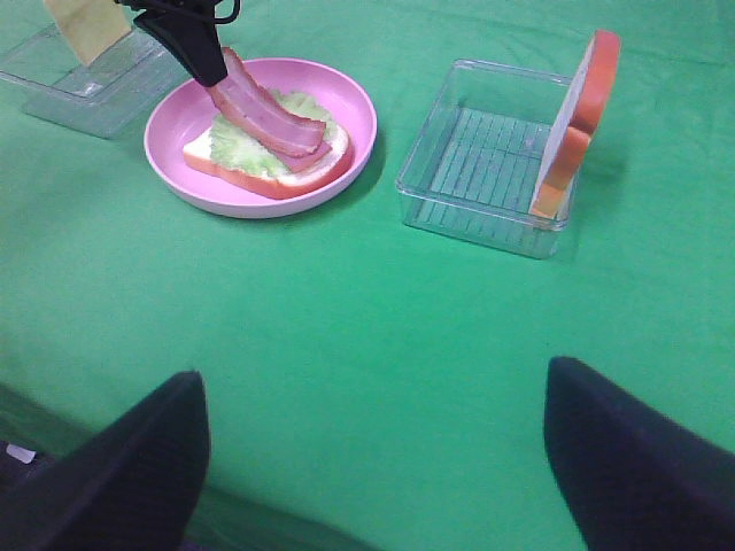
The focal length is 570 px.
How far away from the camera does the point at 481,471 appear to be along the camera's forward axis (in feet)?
1.14

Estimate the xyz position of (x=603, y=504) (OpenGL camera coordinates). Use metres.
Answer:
(0.039, -0.042, -0.097)

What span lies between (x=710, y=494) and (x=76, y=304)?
1.440 ft

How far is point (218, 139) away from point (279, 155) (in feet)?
0.20

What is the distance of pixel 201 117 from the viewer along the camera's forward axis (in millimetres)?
549

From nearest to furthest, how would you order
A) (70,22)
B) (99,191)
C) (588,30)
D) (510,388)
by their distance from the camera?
(510,388) → (99,191) → (70,22) → (588,30)

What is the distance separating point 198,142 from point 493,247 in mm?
270

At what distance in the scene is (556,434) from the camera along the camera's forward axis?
115mm

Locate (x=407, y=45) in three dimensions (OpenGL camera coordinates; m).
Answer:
(0.045, 0.238, -0.653)

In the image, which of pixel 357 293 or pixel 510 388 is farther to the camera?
pixel 357 293

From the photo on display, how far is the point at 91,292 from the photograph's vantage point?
1.422 feet

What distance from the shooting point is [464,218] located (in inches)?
17.70

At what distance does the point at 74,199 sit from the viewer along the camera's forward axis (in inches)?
19.52

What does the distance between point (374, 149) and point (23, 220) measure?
305mm

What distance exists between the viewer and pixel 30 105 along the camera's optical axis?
57.3 centimetres

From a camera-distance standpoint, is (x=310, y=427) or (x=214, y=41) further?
(x=214, y=41)

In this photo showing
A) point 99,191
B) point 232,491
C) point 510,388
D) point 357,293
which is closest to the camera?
point 232,491

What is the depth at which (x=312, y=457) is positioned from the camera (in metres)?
0.35

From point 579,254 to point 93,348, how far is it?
0.37 m

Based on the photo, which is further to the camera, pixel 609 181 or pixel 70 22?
pixel 70 22

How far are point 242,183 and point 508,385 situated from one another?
0.27 m

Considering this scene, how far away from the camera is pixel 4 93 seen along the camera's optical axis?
58.7 centimetres

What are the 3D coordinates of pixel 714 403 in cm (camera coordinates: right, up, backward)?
(22.4, -9.5, -37.3)
